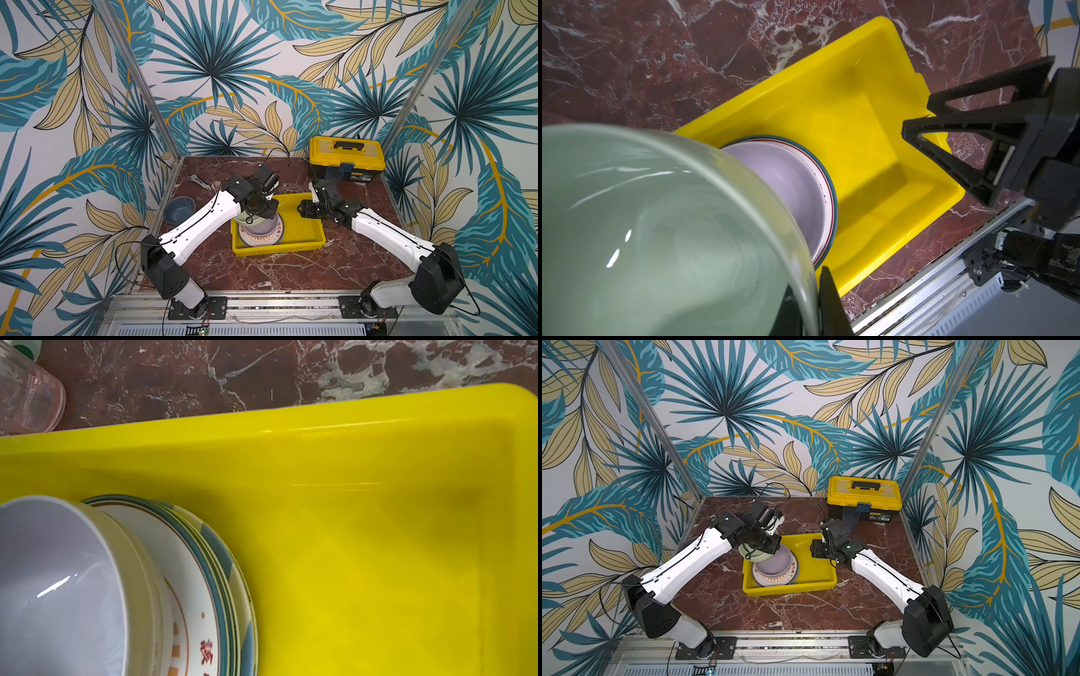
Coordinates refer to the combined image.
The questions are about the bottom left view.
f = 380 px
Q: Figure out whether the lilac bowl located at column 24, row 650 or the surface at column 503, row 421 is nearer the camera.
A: the surface at column 503, row 421
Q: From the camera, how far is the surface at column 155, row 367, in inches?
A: 13.8 inches
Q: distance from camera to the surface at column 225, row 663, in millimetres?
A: 219 millimetres
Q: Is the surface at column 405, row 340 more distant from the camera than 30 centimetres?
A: nope
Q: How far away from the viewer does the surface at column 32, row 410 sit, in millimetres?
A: 368 millimetres
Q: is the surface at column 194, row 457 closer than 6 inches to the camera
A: nope
